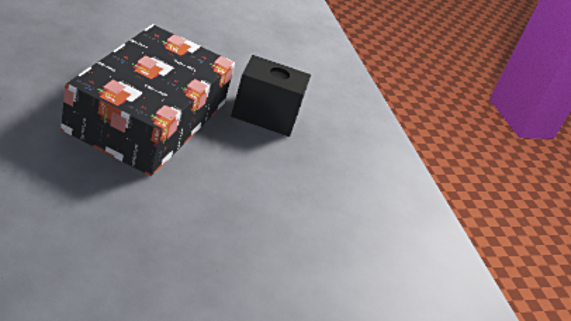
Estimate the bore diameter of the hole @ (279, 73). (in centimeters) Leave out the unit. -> 2.0
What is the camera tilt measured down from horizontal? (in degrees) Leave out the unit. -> 38
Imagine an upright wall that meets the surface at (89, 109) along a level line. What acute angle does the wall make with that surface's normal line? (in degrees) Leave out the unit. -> 90
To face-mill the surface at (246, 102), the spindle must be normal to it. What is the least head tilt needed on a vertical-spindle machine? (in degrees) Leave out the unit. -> 90
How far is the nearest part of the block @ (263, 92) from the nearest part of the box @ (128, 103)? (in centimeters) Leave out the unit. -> 1.1
